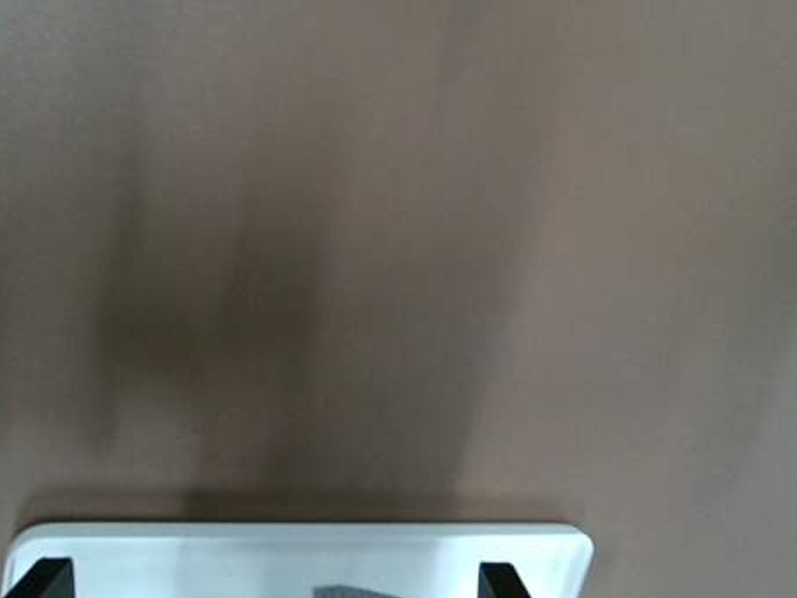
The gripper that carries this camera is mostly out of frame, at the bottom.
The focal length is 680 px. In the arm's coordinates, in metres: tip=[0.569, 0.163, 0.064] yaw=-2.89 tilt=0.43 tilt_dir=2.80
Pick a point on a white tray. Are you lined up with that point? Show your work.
White tray: pixel (153, 583)
Where the gripper would land: (211, 434)
Error right in the image ≈ -0.025 m
Error up in the image ≈ -0.050 m
Image right, in the arm's axes = (cos(yaw), sin(yaw)) = (cos(-2.89), sin(-2.89)) = (-0.969, -0.249)
Image up, in the arm's axes = (-sin(yaw), cos(yaw)) = (0.249, -0.969)
Move = error right × image right + error up × image up = -0.025 × (-0.969, -0.249) + (-0.050) × (0.249, -0.969) = (0.012, 0.055) m
Goal = tip + move = (0.569, 0.163) + (0.012, 0.055) = (0.581, 0.218) m
Length of the move = √(0.012² + 0.055²) = 0.056 m
Lined up (within 0.02 m)? 0.056 ≥ 0.02, so no
